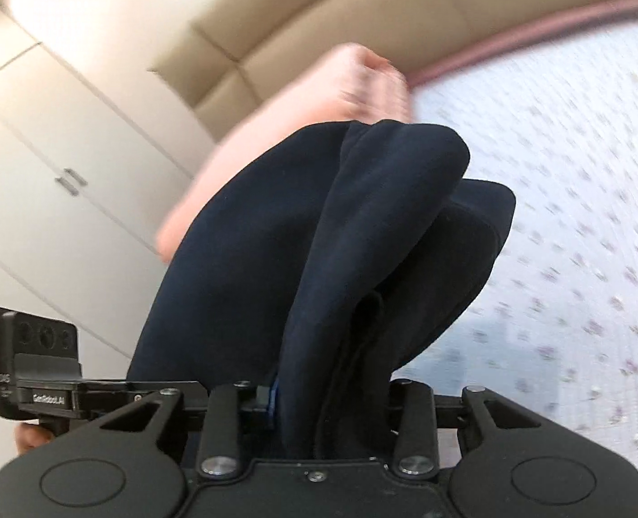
Question: the depth at the spot at pixel (557, 124)? Answer in m. Round it.
Answer: I'd say 0.41 m.

Question: How far off is the spot at pixel (38, 257) from whoever took this picture? Answer in m. Round it.
Answer: 0.97 m.

Question: Depth check: which is nearer the camera, the spot at pixel (173, 172) or the spot at pixel (485, 334)?
Answer: The closer one is the spot at pixel (485, 334).

Question: Estimate depth: the spot at pixel (530, 377). Answer in m. Round it.
Answer: It's 0.24 m away.

Question: Report the depth value at the spot at pixel (580, 97). Answer in m. Round it.
Answer: I'd say 0.40 m.

Question: For this image, determine the depth of the spot at pixel (85, 351). Answer in m. Round it.
Answer: Its depth is about 1.06 m.

